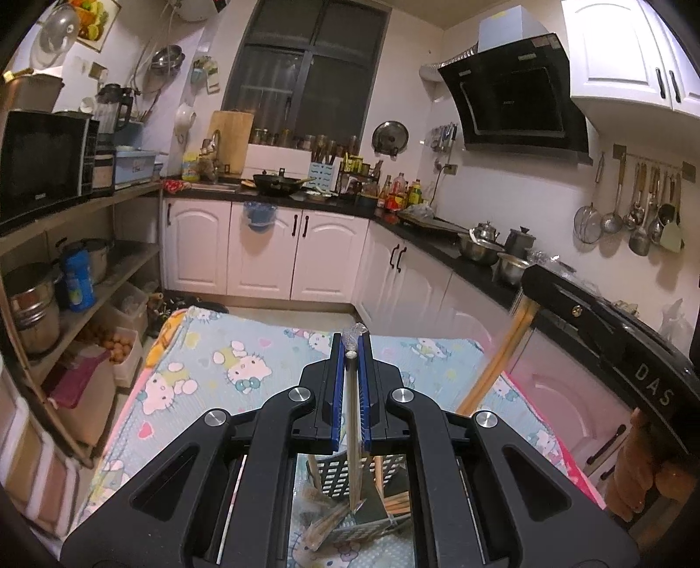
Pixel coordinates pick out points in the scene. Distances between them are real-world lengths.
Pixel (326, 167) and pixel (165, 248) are 1.29 metres apart.
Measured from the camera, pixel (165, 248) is 1.32 metres away.
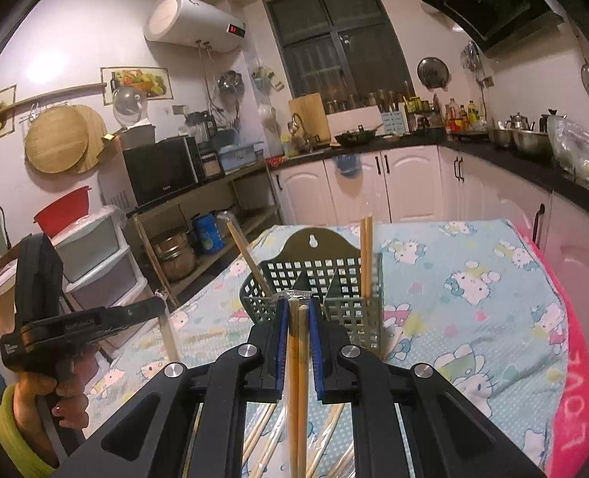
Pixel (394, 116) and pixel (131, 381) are 2.28 metres apart.
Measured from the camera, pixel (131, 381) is 0.30 metres away.
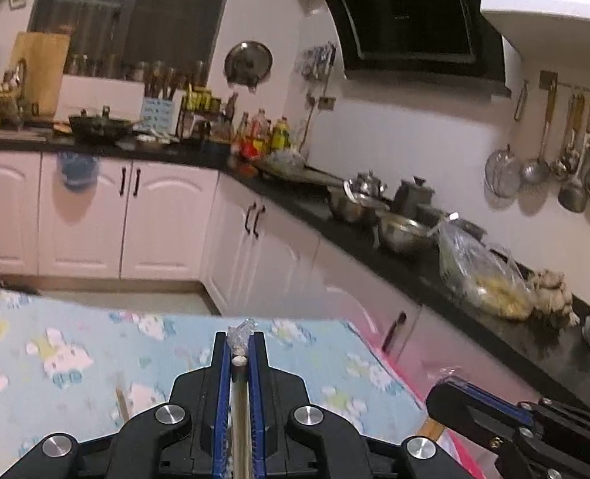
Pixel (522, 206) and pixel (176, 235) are 1.47 metres apart.
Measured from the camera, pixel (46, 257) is 1.37 metres away.
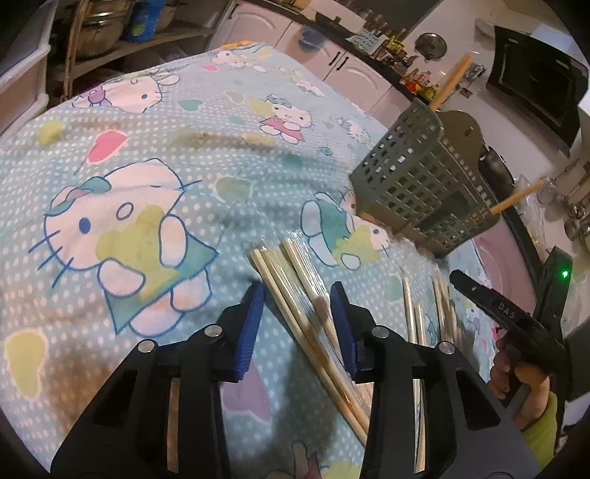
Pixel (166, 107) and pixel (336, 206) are 0.18 metres apart.
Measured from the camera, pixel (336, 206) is 0.20 metres away.
